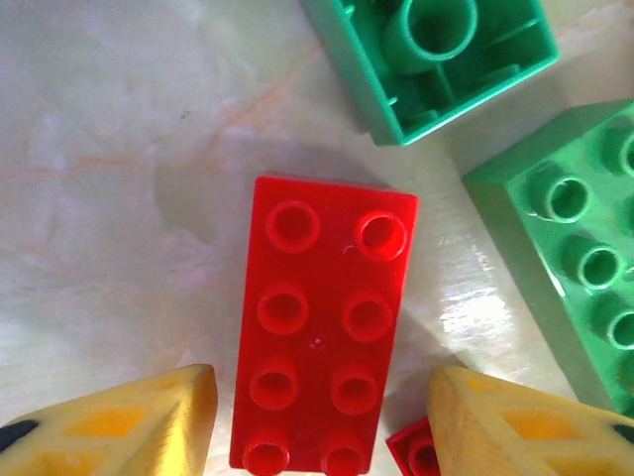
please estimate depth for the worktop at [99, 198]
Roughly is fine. 0.09 meters.
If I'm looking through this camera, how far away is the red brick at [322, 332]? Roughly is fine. 0.08 meters.
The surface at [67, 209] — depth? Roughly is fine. 0.09 meters.
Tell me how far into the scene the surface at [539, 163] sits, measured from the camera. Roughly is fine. 0.07 meters.
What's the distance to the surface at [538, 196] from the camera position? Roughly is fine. 0.07 meters.
